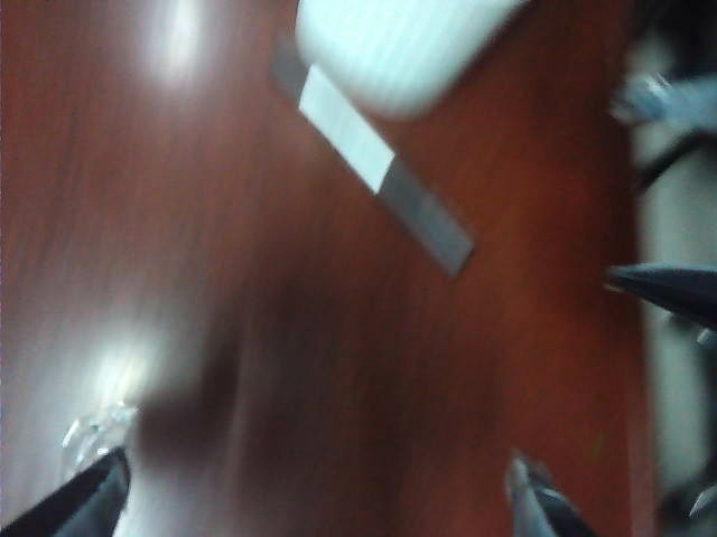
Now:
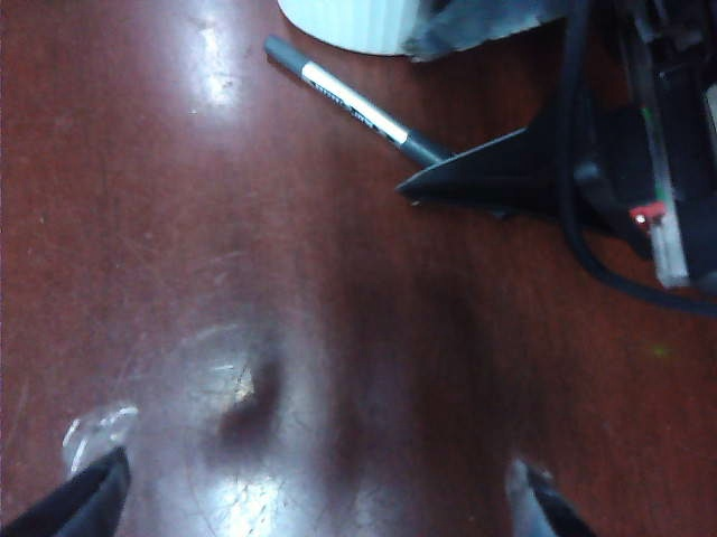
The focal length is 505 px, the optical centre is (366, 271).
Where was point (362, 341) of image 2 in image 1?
[305, 347]
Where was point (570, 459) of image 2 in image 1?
[471, 497]
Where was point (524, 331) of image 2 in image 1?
[457, 370]
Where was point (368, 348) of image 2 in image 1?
[309, 355]
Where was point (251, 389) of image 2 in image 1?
[182, 372]
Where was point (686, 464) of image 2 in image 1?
hidden
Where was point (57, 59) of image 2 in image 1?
out of view
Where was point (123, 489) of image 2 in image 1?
on the gripper
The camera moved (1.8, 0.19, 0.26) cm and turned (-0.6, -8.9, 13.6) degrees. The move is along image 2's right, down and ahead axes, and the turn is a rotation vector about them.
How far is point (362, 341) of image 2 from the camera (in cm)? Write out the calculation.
Match in image 1: (305, 347)
Lens distortion: small
With the camera's turn undone = (305, 347) rotated by (0.6, 8.9, -13.6) degrees = (402, 344)
Shift in x = 402 - 362 = 40 px
Pixels from centre = 402 - 366 = 36 px
Depth = (focal length * move right - pixels from centre * move ahead) / shift = (505 * 1.8 - 36 * 0.26) / 40 = (909 - 9.36) / 40 = 899.64 / 40 = 22.5 cm
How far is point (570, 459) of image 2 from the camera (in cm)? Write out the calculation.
Match in image 1: (471, 497)
Lens distortion: small
With the camera's turn undone = (471, 497) rotated by (0.6, 8.9, -13.6) degrees = (608, 461)
Shift in x = 608 - 570 = 38 px
Pixels from centre = 608 - 366 = 242 px
Depth = (focal length * move right - pixels from centre * move ahead) / shift = (505 * 1.8 - 242 * 0.26) / 38 = (909 - 62.92) / 38 = 846.08 / 38 = 22.3 cm
